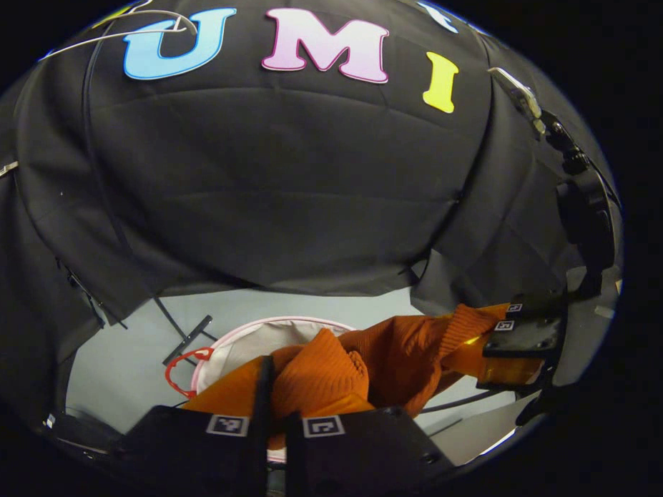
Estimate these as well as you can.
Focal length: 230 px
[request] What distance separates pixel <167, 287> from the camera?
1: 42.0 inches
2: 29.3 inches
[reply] 2: 29.3 inches
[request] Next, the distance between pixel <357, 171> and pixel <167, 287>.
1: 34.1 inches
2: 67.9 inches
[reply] 1: 34.1 inches
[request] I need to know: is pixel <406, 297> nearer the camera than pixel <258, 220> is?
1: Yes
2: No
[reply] 2: No
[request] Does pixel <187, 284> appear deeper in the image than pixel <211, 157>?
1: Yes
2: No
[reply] 1: Yes
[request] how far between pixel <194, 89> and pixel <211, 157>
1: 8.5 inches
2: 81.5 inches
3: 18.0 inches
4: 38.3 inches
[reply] 1: 8.5 inches
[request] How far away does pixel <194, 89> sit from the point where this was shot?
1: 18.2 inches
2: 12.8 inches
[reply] 2: 12.8 inches
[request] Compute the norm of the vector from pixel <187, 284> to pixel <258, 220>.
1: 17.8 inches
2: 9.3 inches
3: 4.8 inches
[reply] 1: 17.8 inches
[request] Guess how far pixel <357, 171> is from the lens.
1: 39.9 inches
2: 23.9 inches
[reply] 2: 23.9 inches
